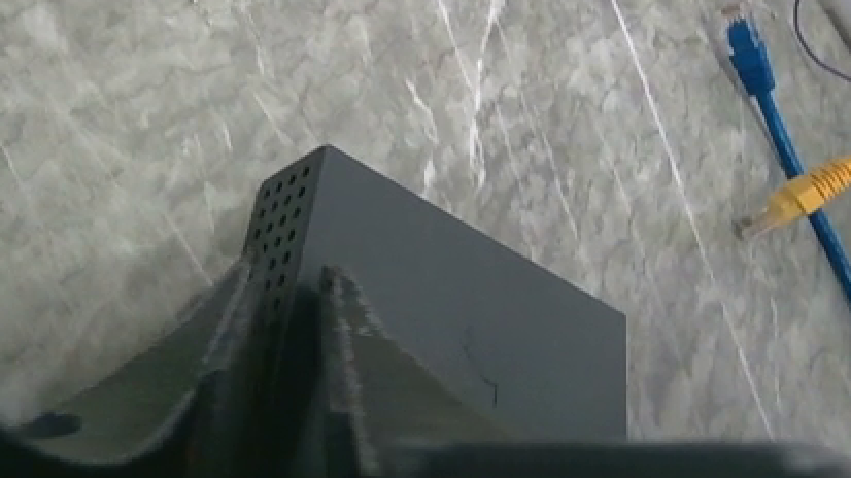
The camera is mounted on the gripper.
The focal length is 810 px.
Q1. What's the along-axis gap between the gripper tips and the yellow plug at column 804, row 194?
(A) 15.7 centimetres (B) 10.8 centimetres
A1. (B) 10.8 centimetres

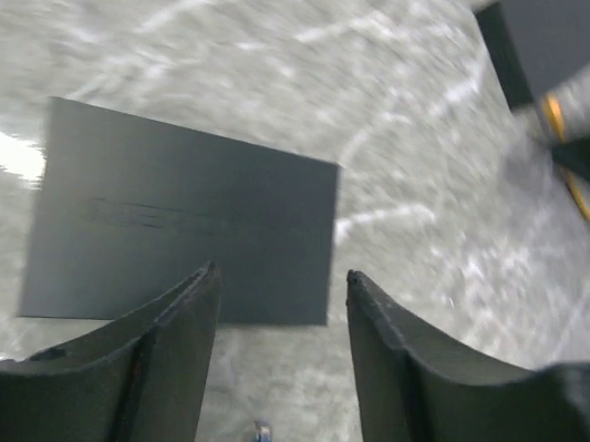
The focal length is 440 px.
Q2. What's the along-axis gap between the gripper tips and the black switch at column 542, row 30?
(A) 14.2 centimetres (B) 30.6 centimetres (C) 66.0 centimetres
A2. (B) 30.6 centimetres

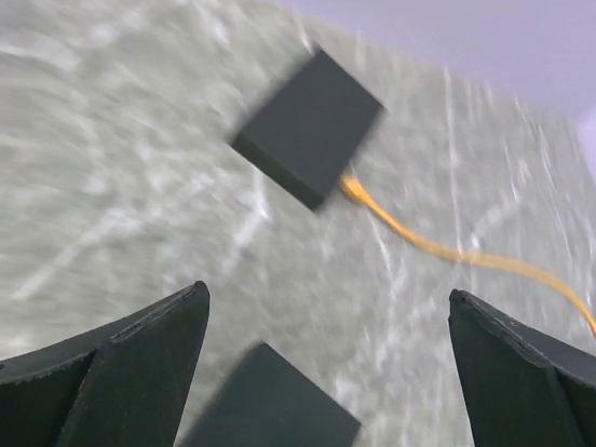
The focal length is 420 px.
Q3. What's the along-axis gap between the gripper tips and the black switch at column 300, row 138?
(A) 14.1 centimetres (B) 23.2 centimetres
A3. (B) 23.2 centimetres

